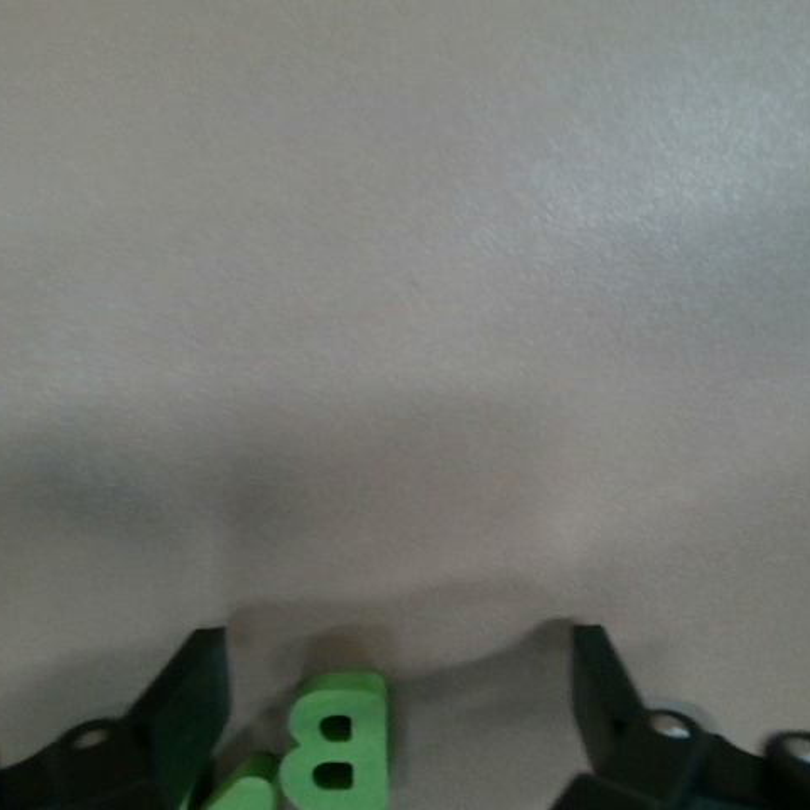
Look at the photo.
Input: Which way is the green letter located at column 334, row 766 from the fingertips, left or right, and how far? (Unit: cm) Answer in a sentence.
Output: Lining my fingers up with the green letter located at column 334, row 766 takes a sideways move of 1.5 cm left.
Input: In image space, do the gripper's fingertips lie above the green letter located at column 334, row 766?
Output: Yes.
